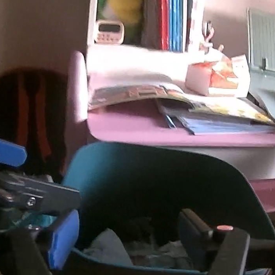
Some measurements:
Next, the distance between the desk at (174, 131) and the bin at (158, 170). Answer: 91mm
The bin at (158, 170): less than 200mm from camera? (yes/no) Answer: no
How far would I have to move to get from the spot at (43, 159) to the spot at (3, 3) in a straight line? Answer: 523mm
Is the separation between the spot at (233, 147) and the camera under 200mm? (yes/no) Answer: no
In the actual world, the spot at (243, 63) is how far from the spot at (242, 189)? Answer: 386mm
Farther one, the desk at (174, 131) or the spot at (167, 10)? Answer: the spot at (167, 10)
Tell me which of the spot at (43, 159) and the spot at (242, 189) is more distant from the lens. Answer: the spot at (43, 159)
